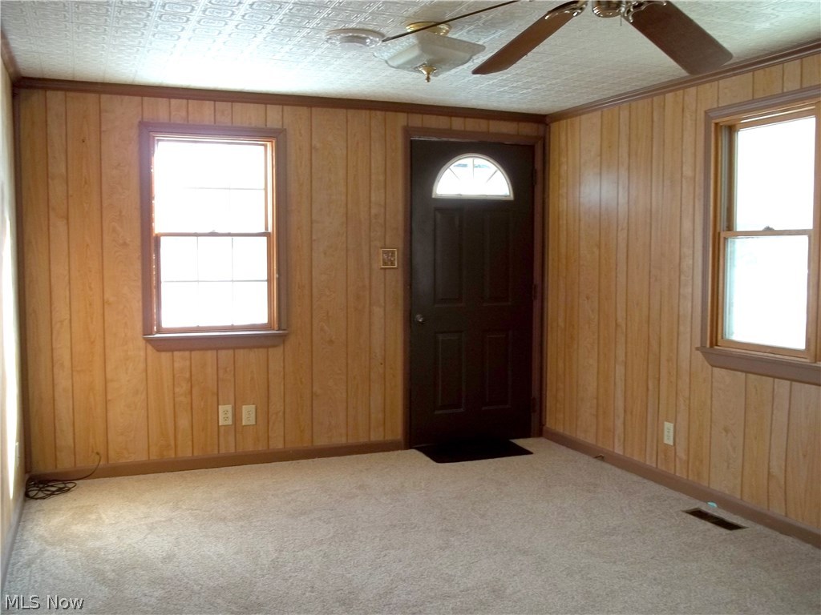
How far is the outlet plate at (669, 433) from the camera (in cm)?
436.9
